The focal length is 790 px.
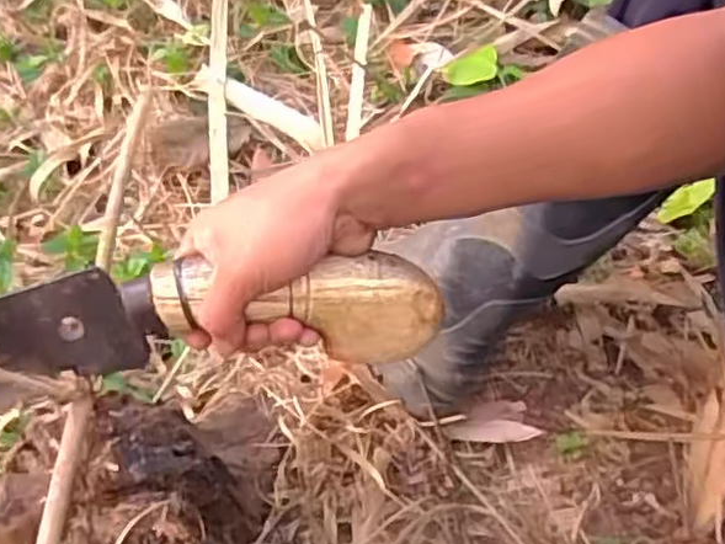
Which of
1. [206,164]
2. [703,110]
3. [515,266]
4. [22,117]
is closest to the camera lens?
[703,110]

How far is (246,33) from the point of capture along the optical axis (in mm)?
1031

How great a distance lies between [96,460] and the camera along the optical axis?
0.464 meters

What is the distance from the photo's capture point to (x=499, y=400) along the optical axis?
0.729m

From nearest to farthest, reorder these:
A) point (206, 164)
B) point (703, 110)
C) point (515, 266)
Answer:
point (703, 110) < point (515, 266) < point (206, 164)

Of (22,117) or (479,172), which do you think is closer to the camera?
(479,172)

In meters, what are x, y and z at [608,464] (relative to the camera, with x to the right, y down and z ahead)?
(0.212, 0.165, 0.684)

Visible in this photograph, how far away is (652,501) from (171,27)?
844 millimetres

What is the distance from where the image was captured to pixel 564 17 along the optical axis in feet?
3.310

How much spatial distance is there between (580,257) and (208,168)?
48.4 cm

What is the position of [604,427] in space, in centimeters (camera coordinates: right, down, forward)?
(21.5, 13.7, 70.5)

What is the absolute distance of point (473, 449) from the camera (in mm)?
695

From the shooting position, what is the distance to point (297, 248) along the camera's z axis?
398 mm

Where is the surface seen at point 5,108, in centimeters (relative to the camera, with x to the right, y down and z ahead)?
(-46.9, -21.5, 103.5)

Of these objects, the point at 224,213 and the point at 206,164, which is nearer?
the point at 224,213

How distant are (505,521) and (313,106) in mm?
574

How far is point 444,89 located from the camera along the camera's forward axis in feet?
3.078

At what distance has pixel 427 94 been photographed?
36.98 inches

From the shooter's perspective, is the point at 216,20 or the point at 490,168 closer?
the point at 490,168

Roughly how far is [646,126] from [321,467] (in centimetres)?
36.5

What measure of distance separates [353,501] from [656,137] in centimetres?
37.1

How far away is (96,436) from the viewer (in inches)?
18.29

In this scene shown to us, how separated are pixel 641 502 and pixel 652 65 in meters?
0.401
